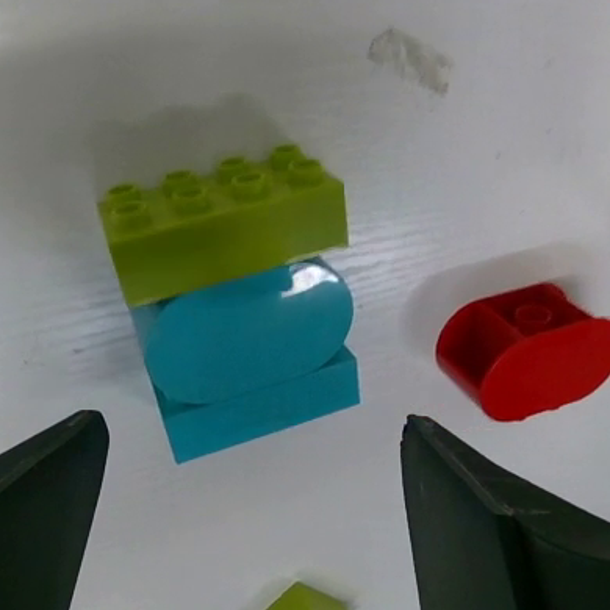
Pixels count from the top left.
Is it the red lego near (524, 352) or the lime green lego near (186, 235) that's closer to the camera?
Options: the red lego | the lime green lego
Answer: the lime green lego
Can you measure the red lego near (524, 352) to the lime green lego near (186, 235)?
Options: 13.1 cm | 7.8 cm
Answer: 13.1 cm
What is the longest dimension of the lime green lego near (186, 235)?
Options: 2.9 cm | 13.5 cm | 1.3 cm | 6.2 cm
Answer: 6.2 cm
